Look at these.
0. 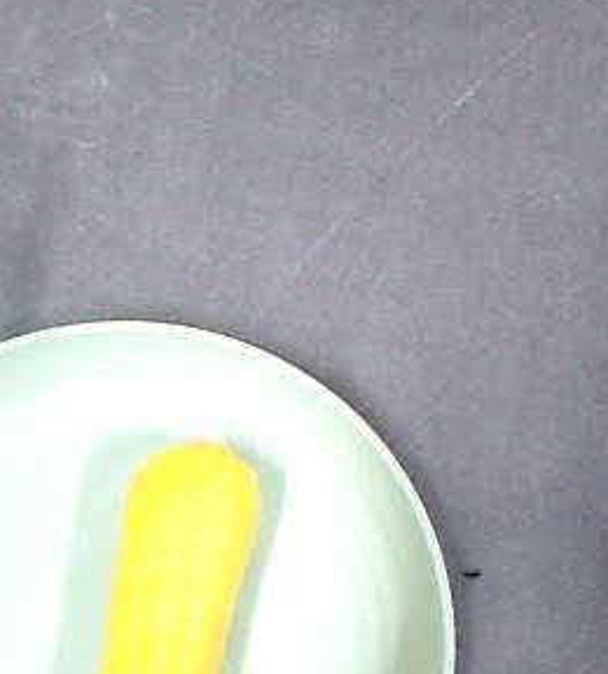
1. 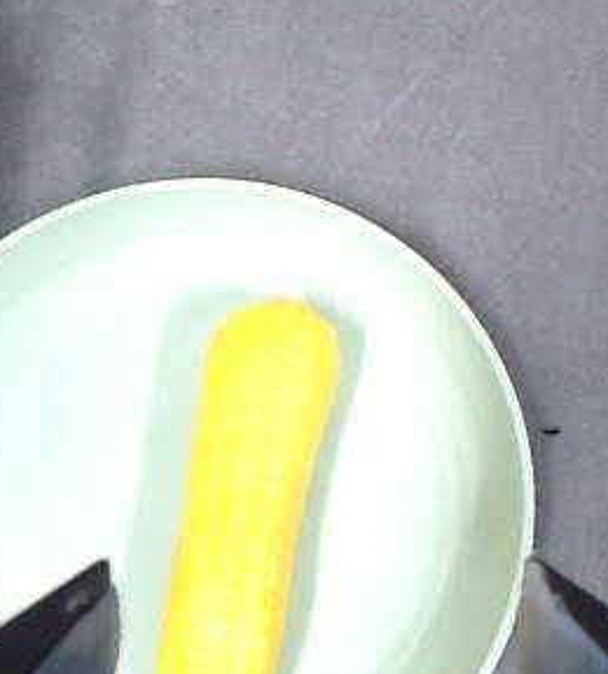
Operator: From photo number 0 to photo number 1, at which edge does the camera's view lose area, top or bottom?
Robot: Top
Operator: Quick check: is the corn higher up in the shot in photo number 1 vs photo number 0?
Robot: Yes
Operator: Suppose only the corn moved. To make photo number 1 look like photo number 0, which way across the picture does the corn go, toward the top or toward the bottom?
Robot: Toward the bottom
